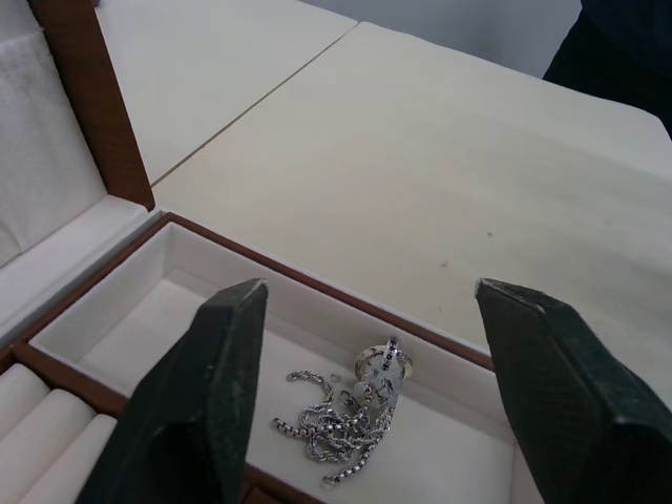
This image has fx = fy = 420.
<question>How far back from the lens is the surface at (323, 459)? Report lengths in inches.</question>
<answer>about 5in</answer>
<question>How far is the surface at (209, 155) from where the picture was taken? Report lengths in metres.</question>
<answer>about 0.28m</answer>
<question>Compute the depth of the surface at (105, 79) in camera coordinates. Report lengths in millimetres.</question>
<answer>about 134mm</answer>
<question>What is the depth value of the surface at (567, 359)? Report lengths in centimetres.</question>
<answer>about 6cm</answer>
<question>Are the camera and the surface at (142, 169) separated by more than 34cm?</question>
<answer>no</answer>
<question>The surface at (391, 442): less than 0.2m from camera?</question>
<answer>yes</answer>
